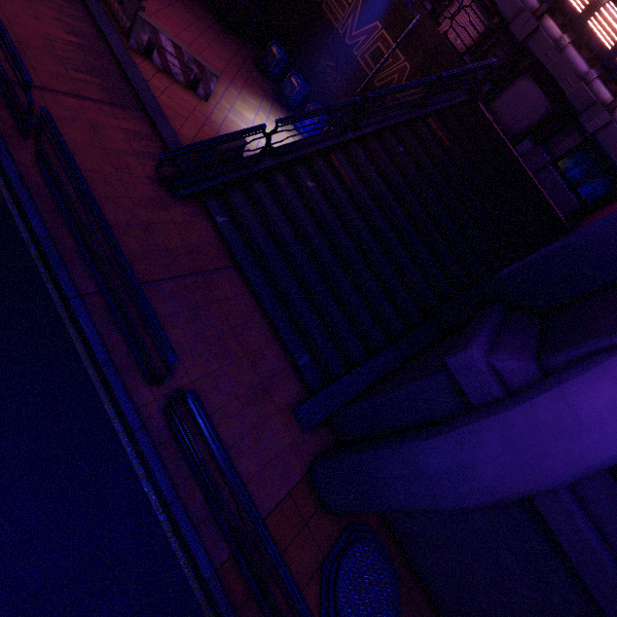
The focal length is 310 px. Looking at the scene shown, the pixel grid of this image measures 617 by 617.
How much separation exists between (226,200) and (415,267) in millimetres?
5733

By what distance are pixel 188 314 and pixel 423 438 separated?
197 inches

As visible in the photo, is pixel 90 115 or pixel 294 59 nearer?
pixel 90 115

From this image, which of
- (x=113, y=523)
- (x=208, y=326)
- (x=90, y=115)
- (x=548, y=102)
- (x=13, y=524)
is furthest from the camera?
(x=548, y=102)

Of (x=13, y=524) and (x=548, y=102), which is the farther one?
(x=548, y=102)

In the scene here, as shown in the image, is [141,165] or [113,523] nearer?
[113,523]

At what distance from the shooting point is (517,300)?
729 cm

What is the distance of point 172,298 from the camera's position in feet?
21.2

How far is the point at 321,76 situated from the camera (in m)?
14.7

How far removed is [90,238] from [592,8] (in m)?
18.7

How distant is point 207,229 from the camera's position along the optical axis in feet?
26.1

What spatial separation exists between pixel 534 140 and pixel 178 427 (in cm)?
1840

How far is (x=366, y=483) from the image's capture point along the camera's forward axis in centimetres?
554

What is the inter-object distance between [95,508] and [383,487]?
4404 mm

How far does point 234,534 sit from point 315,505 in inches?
72.0

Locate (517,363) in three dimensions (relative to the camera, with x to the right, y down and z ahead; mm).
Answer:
(3344, 879, 4991)

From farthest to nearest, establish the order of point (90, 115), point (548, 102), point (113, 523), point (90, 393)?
1. point (548, 102)
2. point (90, 115)
3. point (90, 393)
4. point (113, 523)

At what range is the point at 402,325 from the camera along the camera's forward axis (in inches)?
342

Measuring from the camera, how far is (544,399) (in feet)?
13.8

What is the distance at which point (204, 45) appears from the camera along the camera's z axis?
1223cm

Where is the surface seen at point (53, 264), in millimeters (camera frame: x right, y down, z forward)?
(-4383, -762, 5342)

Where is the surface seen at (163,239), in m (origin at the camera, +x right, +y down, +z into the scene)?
(-3.25, -1.54, 6.96)

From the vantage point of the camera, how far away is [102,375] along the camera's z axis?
5.20 meters
